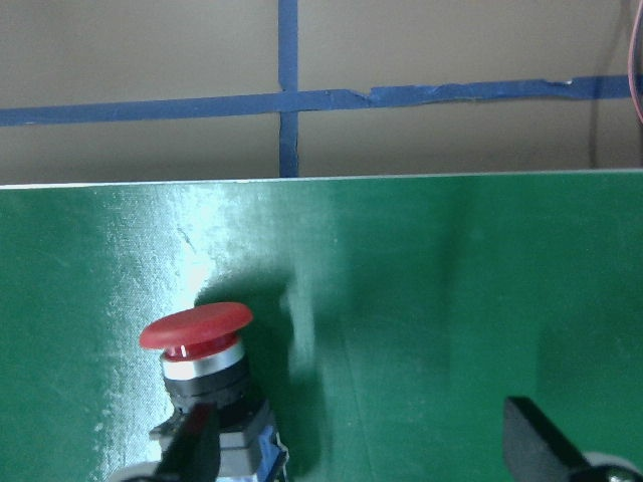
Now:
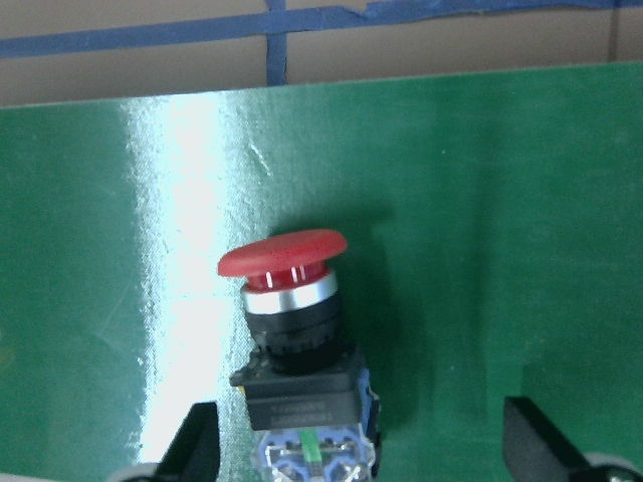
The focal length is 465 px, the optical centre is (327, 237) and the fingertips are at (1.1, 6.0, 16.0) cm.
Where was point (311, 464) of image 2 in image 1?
out of view
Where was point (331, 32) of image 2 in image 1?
[338, 112]
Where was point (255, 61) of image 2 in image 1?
[269, 136]
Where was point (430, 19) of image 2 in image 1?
[428, 104]
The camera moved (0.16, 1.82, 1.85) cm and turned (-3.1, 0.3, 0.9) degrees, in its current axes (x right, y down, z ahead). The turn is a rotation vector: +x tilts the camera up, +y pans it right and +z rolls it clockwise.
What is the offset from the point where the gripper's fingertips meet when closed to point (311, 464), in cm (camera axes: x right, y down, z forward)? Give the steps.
Match in image 1: out of view, so can't triangulate
Depth by eye: about 14.1 cm
Right of the camera = (x - centre x) * depth / focal length = (311 - 327) * 14.1 / 465 = -0.5 cm
Down from the camera = (y - centre y) * depth / focal length = (464 - 237) * 14.1 / 465 = 6.9 cm
From the fingertips = (right, down, depth) - fingertips = (-0.5, 6.9, 14.1) - (1.1, 6.0, 16.0) = (-1.6, 0.9, -1.9) cm
Between the fingers? yes
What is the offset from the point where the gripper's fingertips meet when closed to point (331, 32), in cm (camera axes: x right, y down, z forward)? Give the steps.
Match in image 1: (338, 112)
Lens distortion: small
Corrected for the turn = (338, 112) rotated by (3.1, -0.3, -0.9) degrees = (334, 84)
Shift in y = 84 - 32 = 52 px
Pixels from centre = 84 - 237 = -153 px
Depth = (focal length * move down - pixels from centre * move ahead) / shift = (465 * 1.82 - (-153) * 1.85) / 52 = (846.3 - (-283.05)) / 52 = 1129.35 / 52 = 21.7 cm
Right of the camera = (x - centre x) * depth / focal length = (331 - 327) * 21.7 / 465 = 0.2 cm
Down from the camera = (y - centre y) * depth / focal length = (32 - 237) * 21.7 / 465 = -9.6 cm
From the fingertips = (right, down, depth) - fingertips = (0.2, -9.6, 21.7) - (1.1, 6.0, 16.0) = (-0.9, -15.6, 5.7) cm
Between the fingers? no
